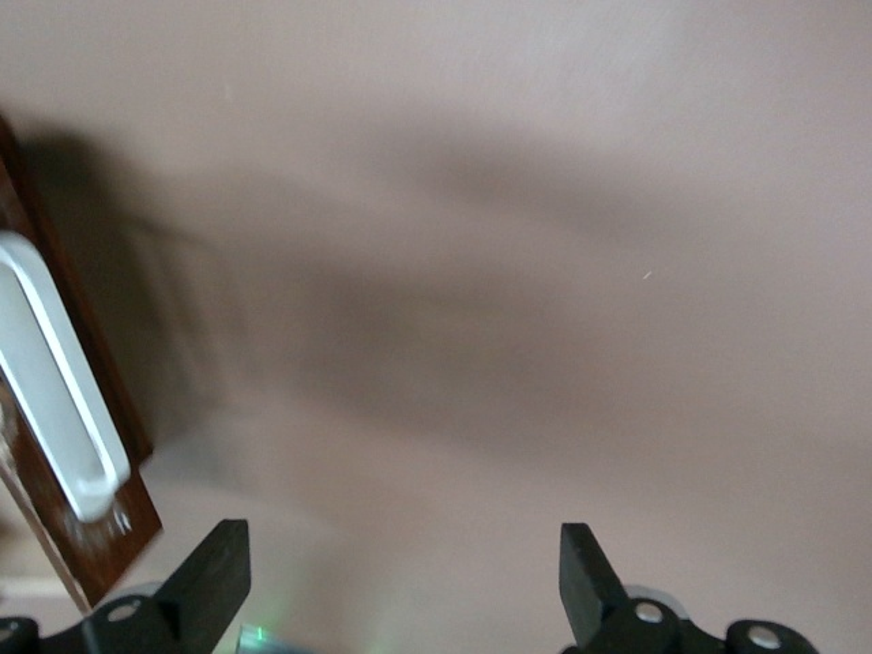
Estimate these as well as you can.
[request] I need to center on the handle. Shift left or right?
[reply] left
